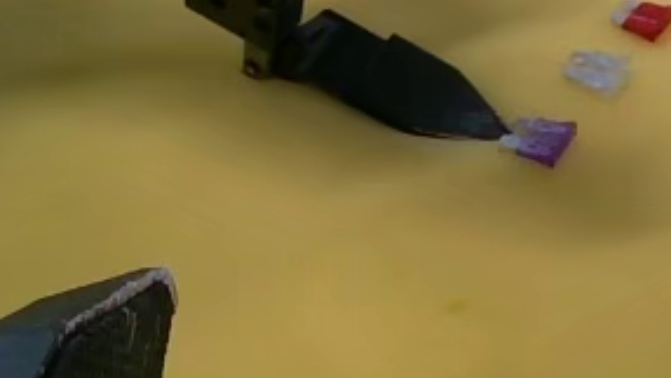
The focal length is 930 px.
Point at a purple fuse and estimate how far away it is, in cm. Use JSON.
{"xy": [540, 139], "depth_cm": 27.1}
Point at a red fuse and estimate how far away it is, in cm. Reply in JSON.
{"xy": [646, 19], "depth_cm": 31.4}
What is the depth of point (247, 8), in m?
0.26
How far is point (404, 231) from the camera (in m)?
0.24
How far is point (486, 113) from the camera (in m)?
0.28
